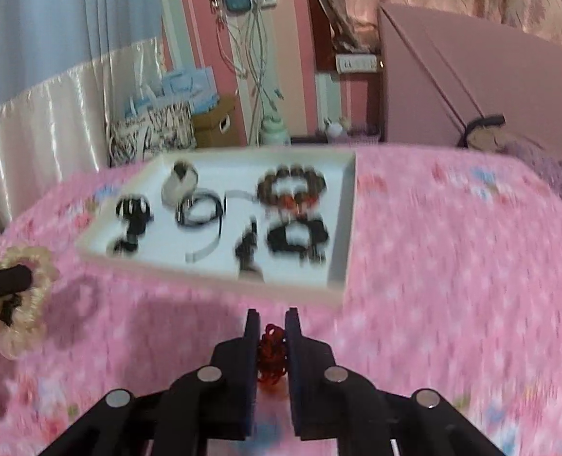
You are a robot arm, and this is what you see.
Estimate the distance from the camera to the point at (144, 146). Reply in plain English.
Its depth is about 0.725 m.
Depth of the small red beaded ornament at (273, 349) from the viewer? Reply in plain English.
Around 0.110 m.
For this photo, is the pink headboard at (488, 80) or the tray at (215, 279) closer to the camera? Reply in plain English.
The tray is in front.
